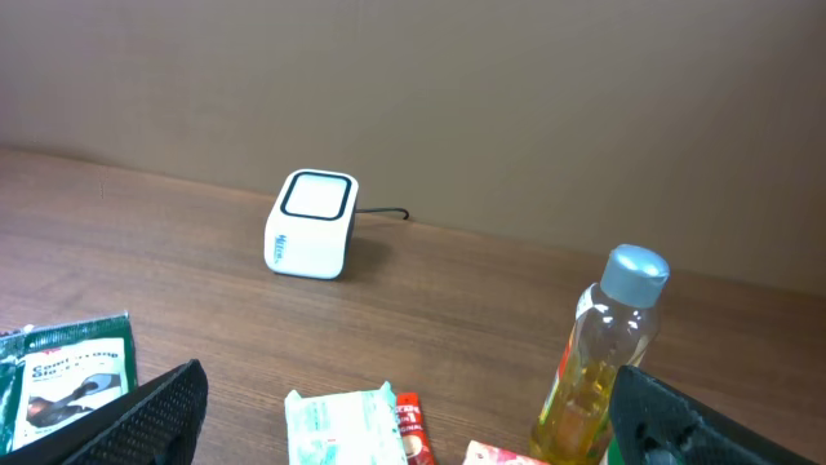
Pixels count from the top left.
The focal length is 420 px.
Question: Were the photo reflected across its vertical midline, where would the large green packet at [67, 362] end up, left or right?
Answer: right

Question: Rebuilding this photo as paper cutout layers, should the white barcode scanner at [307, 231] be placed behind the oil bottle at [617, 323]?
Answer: yes

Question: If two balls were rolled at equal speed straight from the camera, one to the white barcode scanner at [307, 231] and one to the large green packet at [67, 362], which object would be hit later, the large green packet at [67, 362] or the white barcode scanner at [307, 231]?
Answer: the white barcode scanner

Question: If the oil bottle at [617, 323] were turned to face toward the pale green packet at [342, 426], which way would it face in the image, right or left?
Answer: left

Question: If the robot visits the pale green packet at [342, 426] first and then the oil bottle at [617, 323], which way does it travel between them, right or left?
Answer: right

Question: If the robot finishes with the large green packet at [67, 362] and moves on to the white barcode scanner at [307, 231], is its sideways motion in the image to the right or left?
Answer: right

